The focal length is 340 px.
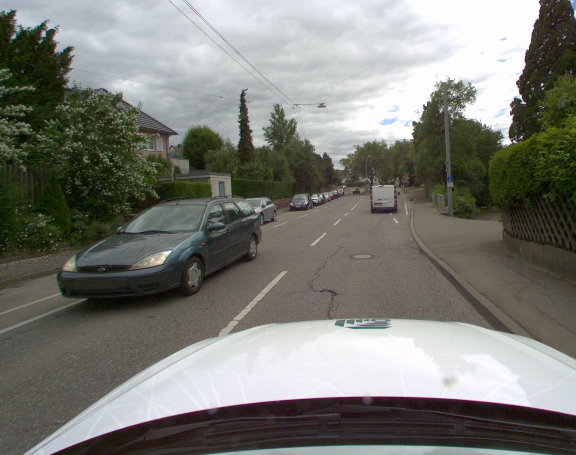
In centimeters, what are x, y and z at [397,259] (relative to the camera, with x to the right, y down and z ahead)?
(241, 69, 722)

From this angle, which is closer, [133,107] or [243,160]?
[133,107]

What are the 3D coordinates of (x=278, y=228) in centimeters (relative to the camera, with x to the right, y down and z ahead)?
(-26, 2, 1495)

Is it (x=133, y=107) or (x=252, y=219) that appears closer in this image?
(x=252, y=219)

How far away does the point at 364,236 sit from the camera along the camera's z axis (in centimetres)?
1106

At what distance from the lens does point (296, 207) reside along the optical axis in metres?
32.2

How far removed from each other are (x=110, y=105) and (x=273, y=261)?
9.25 m

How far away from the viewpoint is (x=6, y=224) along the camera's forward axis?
10.2 meters

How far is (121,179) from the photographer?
1333cm

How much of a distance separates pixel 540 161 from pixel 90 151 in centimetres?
1341

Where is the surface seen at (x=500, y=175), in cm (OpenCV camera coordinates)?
(435, -102, 622)

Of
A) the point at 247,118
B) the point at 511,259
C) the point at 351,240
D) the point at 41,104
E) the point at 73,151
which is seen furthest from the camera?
the point at 247,118

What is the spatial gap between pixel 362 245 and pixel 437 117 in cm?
3064

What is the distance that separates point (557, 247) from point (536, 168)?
4.01 ft

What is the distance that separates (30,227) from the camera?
11.2 m

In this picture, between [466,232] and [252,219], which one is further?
[466,232]

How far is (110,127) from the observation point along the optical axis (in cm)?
1309

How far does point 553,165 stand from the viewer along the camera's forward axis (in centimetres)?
410

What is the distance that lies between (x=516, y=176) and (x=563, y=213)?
1.20 metres

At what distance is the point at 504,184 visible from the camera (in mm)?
5960

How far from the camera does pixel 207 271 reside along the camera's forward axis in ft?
20.6

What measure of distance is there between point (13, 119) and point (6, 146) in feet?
4.17

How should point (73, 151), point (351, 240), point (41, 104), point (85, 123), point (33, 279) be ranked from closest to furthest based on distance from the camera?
point (33, 279), point (351, 240), point (73, 151), point (85, 123), point (41, 104)
